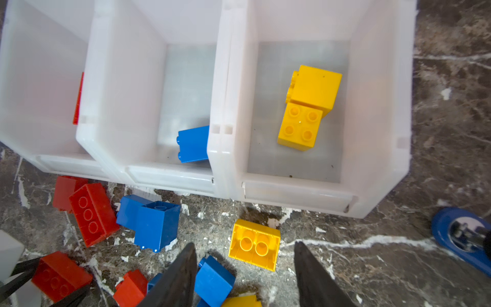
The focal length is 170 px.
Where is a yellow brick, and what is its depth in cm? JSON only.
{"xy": [254, 244], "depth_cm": 17.4}
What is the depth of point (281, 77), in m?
0.20
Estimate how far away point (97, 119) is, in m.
0.15
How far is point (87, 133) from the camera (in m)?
0.15
